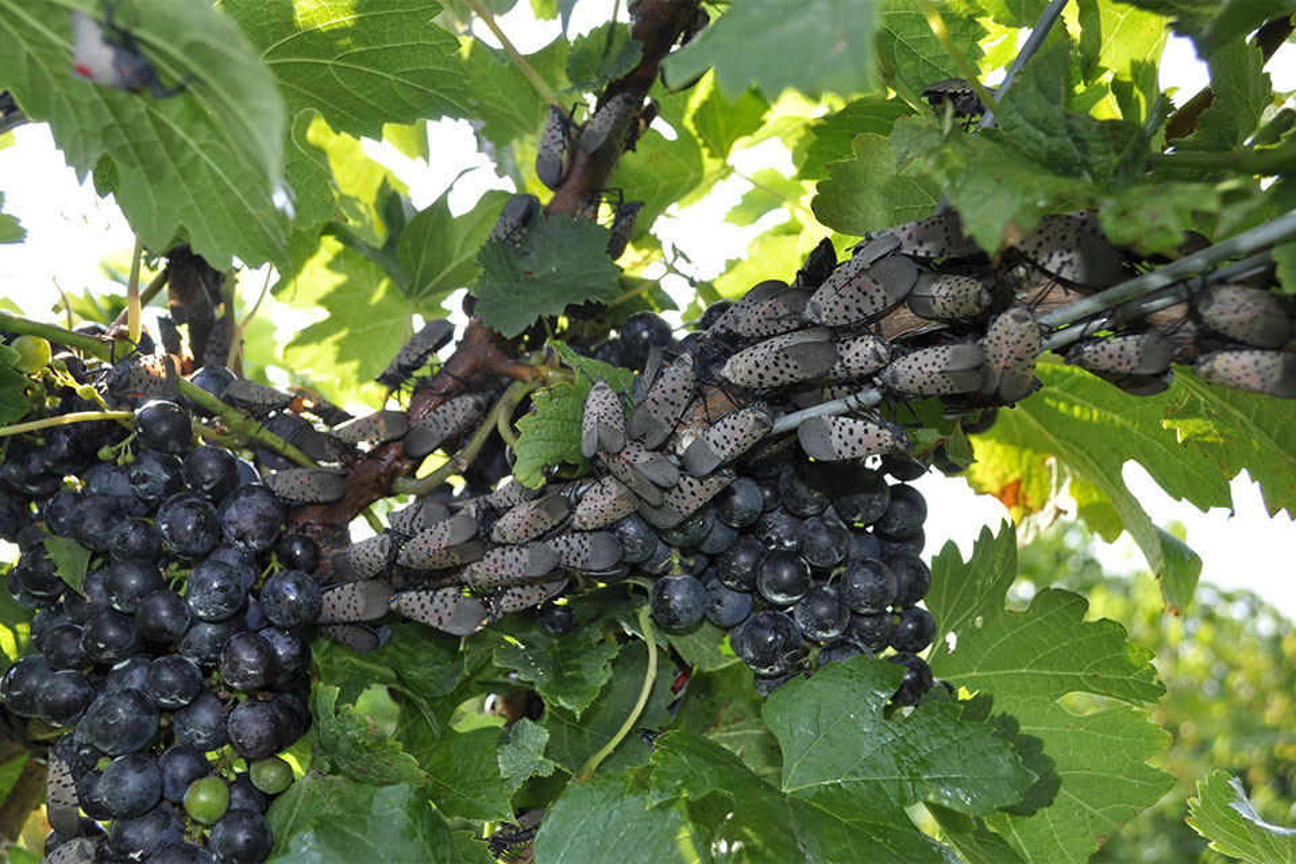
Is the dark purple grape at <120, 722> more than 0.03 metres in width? No.
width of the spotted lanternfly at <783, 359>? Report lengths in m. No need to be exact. 0.01
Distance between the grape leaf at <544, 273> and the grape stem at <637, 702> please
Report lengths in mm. 101
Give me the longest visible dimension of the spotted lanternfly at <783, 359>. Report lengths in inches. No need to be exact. 1
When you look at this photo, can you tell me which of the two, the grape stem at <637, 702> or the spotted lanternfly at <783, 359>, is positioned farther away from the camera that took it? grape stem
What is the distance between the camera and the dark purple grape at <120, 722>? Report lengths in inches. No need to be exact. 12
